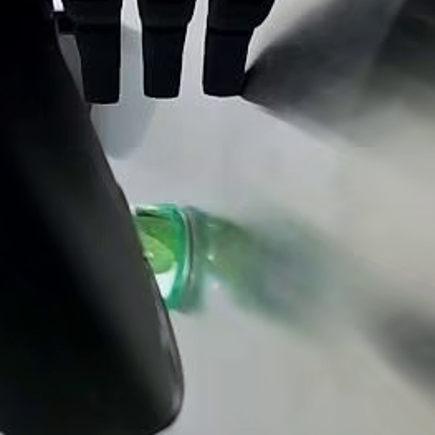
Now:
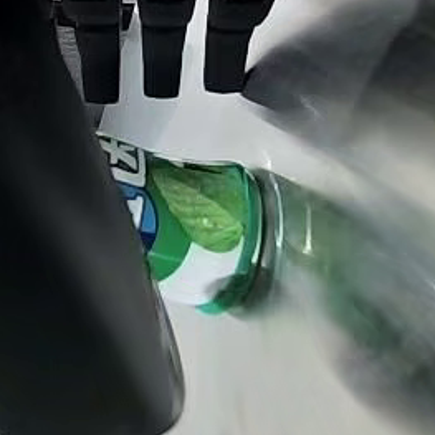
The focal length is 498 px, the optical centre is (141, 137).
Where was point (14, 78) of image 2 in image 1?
on the gripper
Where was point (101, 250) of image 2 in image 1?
on the gripper
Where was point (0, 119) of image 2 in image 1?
on the gripper
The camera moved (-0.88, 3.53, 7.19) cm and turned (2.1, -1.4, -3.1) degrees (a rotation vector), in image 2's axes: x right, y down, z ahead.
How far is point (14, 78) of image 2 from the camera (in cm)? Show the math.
In image 1: it moves with the camera, so can't triangulate
Estimated depth ≈ 5.3 cm
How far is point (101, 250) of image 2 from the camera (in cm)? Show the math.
In image 1: it moves with the camera, so can't triangulate
Estimated depth ≈ 6.2 cm
